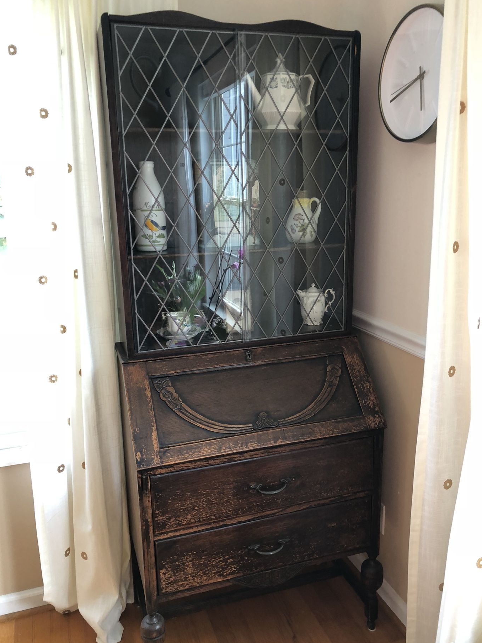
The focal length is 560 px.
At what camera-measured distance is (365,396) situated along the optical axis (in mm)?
1690

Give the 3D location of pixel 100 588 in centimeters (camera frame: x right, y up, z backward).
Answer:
(-46, -87, -180)

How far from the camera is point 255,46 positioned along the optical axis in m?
1.54

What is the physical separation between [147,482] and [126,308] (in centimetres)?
48

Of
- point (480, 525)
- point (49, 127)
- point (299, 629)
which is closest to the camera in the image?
point (480, 525)

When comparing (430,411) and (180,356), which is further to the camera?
(180,356)

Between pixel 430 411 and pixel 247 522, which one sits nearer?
pixel 430 411

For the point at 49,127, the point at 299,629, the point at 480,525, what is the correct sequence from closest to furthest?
the point at 480,525
the point at 49,127
the point at 299,629

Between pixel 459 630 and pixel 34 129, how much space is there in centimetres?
164

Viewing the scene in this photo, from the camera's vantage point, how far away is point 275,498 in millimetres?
1591

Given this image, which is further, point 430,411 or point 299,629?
point 299,629

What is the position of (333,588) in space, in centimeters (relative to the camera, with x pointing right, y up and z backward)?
(34, -97, -200)

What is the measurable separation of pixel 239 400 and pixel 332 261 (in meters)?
0.53

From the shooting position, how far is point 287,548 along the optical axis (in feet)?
5.38

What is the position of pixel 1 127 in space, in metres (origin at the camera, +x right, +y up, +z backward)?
(-0.64, 0.52, -1.51)

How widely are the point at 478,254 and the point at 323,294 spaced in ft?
2.22

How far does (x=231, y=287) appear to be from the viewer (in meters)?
1.68

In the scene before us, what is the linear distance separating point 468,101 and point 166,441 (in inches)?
42.2

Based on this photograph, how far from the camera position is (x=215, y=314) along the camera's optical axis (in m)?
1.67

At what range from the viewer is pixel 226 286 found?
5.48ft

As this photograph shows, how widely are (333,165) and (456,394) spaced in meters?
0.79

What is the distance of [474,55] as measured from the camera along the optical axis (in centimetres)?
108

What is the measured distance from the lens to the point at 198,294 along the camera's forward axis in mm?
1654
